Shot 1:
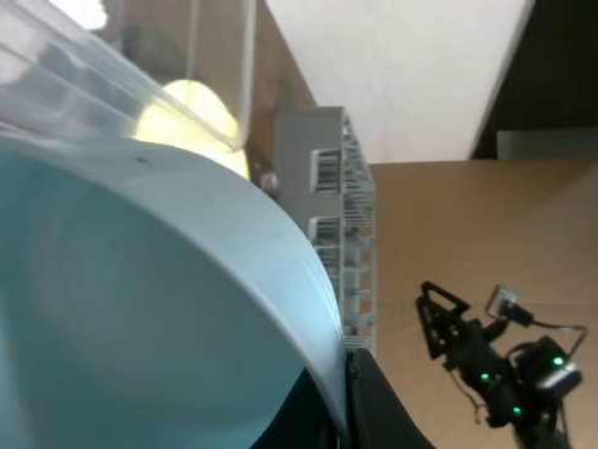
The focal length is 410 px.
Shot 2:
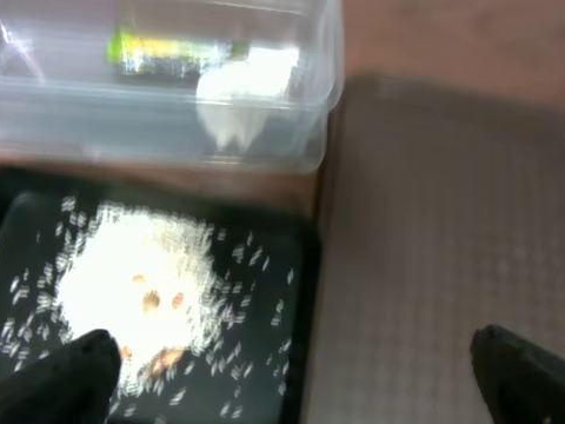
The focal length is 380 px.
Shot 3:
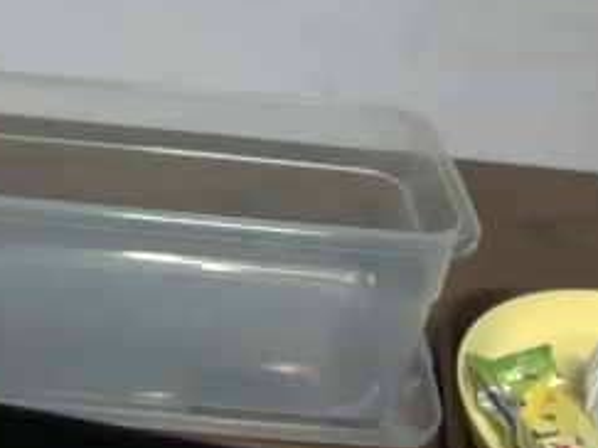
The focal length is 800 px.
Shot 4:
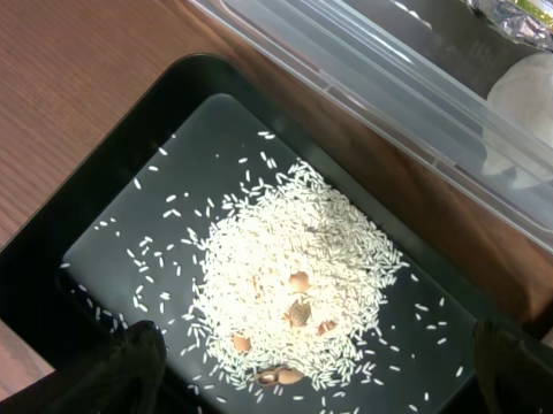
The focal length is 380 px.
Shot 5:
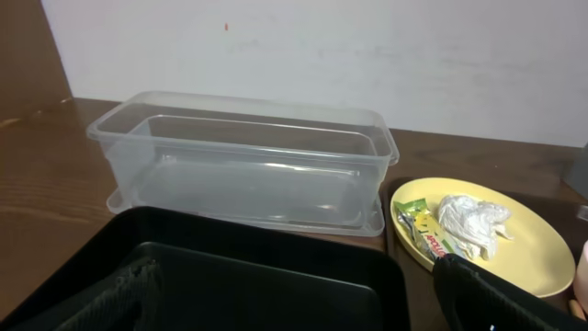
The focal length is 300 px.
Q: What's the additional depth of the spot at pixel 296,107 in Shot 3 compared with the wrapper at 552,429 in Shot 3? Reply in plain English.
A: The front-to-back separation from the wrapper at 552,429 in Shot 3 back to the spot at pixel 296,107 in Shot 3 is 5.4 cm.
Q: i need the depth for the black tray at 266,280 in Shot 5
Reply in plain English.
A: The estimated depth of the black tray at 266,280 in Shot 5 from the camera is 28.3 cm.
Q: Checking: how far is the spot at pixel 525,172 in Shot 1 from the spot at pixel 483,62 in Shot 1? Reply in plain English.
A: The segment joining the spot at pixel 525,172 in Shot 1 and the spot at pixel 483,62 in Shot 1 has a length of 50.8 cm.
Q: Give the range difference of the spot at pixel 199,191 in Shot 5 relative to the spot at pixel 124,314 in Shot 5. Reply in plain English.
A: Depth-wise, the spot at pixel 199,191 in Shot 5 exceeds the spot at pixel 124,314 in Shot 5 by 25.7 cm.
